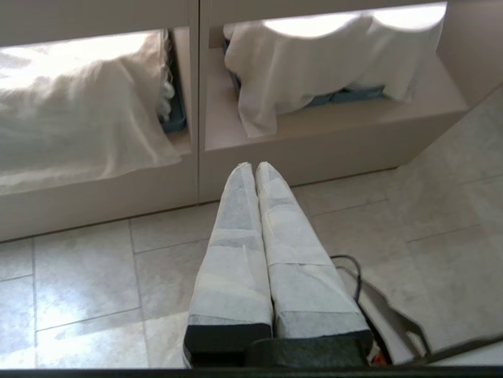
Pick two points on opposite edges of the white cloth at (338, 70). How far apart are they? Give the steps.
Physical size: about 47.4 cm
Opposite edges: (241, 80), (425, 62)
Size in pixels = sqrt((425 - 241)^2 + (80 - 62)^2) = 185 px
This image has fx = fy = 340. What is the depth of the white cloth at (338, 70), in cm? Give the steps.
Depth = focal length * physical size / size in pixels = 340 * 47.4 / 185 = 87.1 cm
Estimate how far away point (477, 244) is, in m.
1.33
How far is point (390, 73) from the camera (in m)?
0.90
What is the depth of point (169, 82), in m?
0.81
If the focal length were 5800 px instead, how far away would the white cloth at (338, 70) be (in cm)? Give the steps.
Depth = focal length * physical size / size in pixels = 5800 * 47.4 / 185 = 1486.1 cm
